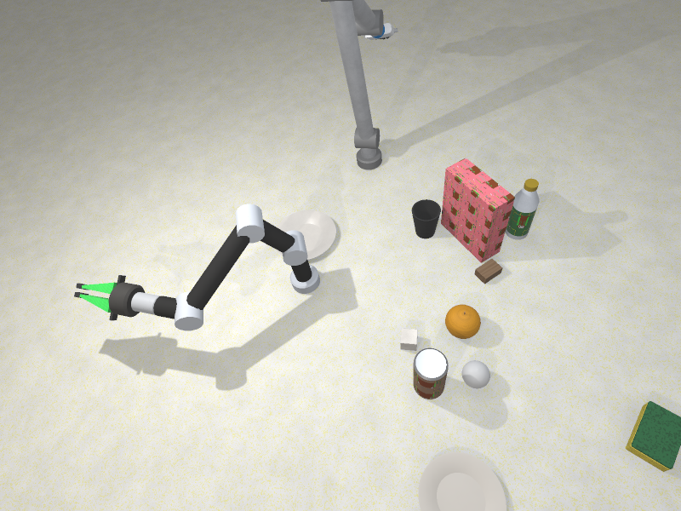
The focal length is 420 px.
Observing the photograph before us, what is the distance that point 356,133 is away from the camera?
124.7 cm

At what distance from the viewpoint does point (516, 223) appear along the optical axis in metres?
1.051

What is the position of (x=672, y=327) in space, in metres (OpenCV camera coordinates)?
(0.719, 0.156, 0.909)

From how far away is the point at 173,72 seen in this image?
6.077ft

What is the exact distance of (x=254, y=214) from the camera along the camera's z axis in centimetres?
87.4

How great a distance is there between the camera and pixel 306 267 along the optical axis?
1030 mm

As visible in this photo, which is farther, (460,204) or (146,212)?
(146,212)

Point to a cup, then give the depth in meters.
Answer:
(426, 213), 1.133 meters

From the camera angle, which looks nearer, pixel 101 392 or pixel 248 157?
pixel 101 392

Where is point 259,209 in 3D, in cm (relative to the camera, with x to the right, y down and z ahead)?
(-17.4, -9.9, 89.7)

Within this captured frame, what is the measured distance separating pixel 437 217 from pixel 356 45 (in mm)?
450

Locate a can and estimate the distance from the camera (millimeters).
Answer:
(430, 373), 798 millimeters

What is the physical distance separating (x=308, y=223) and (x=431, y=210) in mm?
350

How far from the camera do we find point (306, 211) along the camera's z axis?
48.39 inches

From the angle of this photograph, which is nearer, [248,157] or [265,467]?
[265,467]

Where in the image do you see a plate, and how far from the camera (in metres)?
(312, 230), 1.203 metres

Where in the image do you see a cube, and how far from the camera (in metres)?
(409, 339), 0.935 metres

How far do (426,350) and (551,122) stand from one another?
0.944m

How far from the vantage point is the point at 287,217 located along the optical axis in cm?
122.5

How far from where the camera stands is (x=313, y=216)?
4.006ft

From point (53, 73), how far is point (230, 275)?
1.646m
